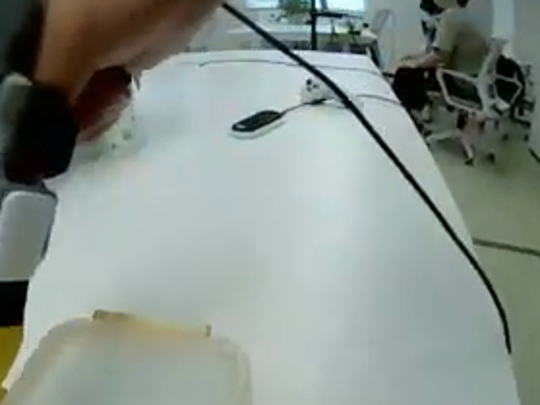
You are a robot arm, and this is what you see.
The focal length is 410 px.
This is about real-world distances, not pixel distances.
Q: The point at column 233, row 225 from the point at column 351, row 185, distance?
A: 16.8 cm.
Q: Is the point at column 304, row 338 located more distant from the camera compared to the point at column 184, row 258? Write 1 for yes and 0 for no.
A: 0
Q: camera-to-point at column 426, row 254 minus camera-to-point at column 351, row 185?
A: -12.4 cm.
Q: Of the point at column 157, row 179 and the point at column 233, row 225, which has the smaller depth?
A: The point at column 233, row 225.
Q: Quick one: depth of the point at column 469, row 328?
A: 28.5 cm.
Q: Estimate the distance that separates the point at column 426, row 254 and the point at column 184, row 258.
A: 22.7 cm.
